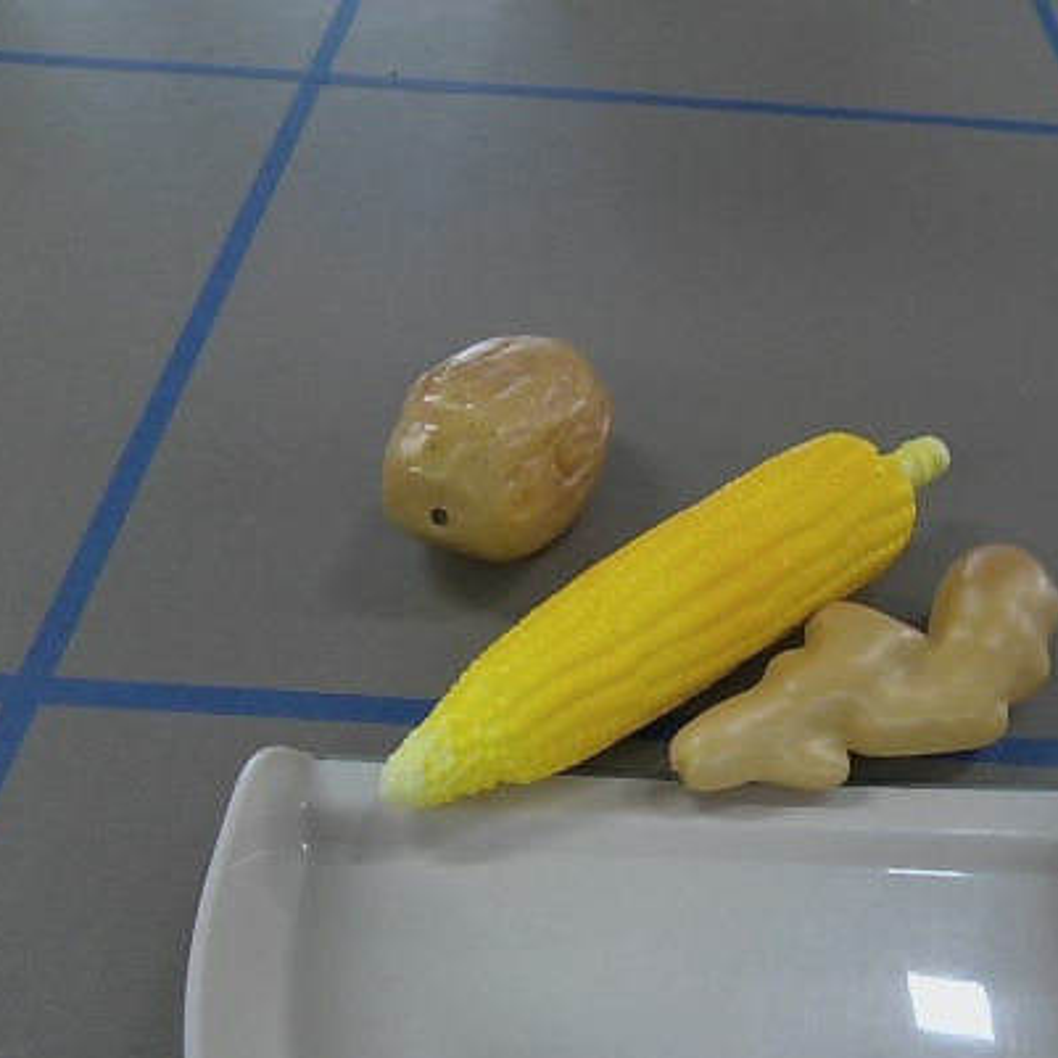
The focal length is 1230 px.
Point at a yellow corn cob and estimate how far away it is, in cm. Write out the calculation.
Location: (729, 573)
Opposite edges: (619, 552), (705, 685)
Apparent span = √((705 - 619)² + (685 - 552)²) = 158 px
Actual span ≈ 4.3 cm
Depth = focal length × actual span / apparent span = 1230 × 4.3 / 158 = 33.5 cm
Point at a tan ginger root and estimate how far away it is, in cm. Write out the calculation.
Location: (877, 687)
Opposite edges: (835, 602), (893, 752)
Apparent span = √((893 - 835)² + (752 - 602)²) = 161 px
Actual span ≈ 4.6 cm
Depth = focal length × actual span / apparent span = 1230 × 4.6 / 161 = 35.1 cm
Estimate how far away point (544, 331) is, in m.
0.481
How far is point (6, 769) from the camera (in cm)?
33.3
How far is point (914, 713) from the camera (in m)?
0.335
